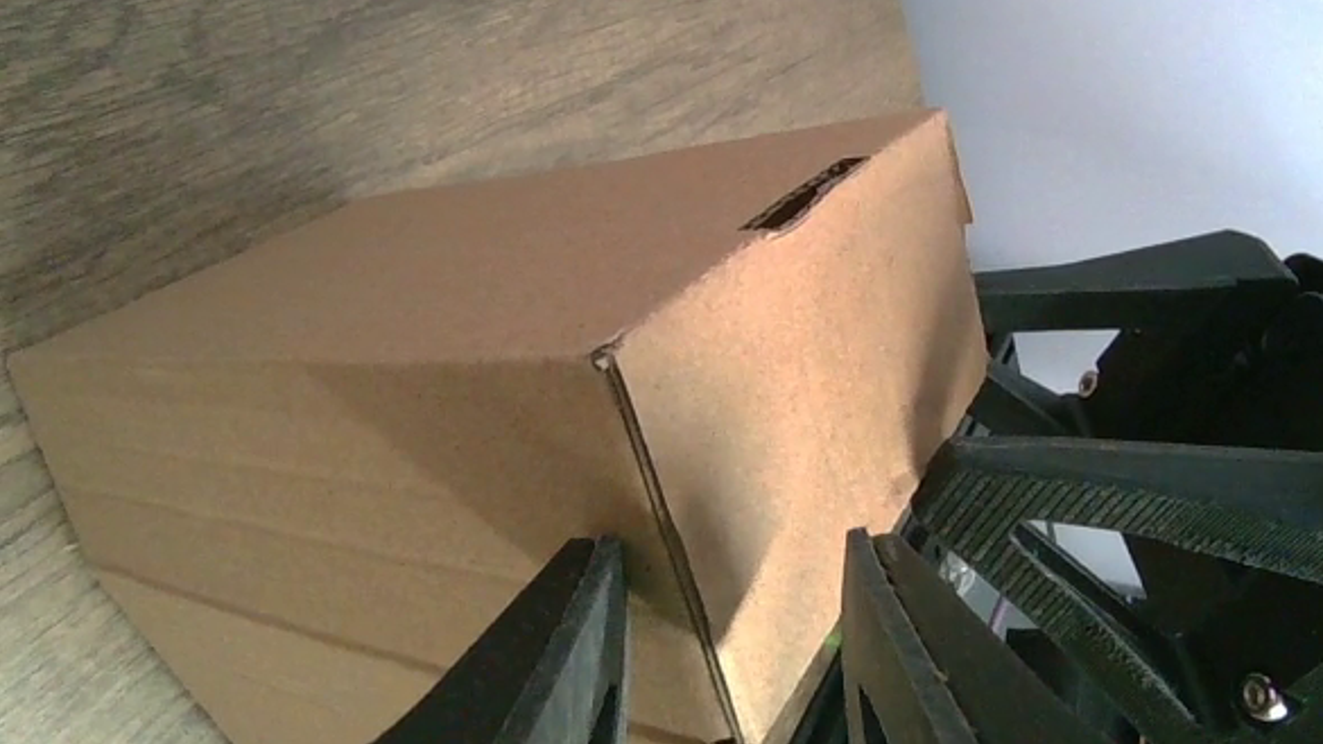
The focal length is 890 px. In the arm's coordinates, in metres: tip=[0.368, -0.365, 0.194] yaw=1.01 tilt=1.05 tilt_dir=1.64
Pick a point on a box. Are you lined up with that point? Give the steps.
Box: pixel (704, 356)
Going straight down, the gripper lands at: (735, 586)
Gap right in the picture: about -0.005 m
Gap up in the picture: about 0.025 m
Picture right, in the arm's axes = (cos(yaw), sin(yaw)) = (cos(1.01), sin(1.01)) = (0.532, 0.847)
Picture up, in the arm's axes = (-sin(yaw), cos(yaw)) = (-0.847, 0.532)
Move = gap right * picture right + gap up * picture up = -0.005 * (0.532, 0.847) + 0.025 * (-0.847, 0.532) = (-0.024, 0.009) m
New position = tip + move = (0.368, -0.365) + (-0.024, 0.009) = (0.344, -0.356) m
Distance to move = sqrt((-0.024)^2 + 0.009^2) = 0.026 m
Lined up (within 0.02 m)? 0.026 >= 0.02, so no
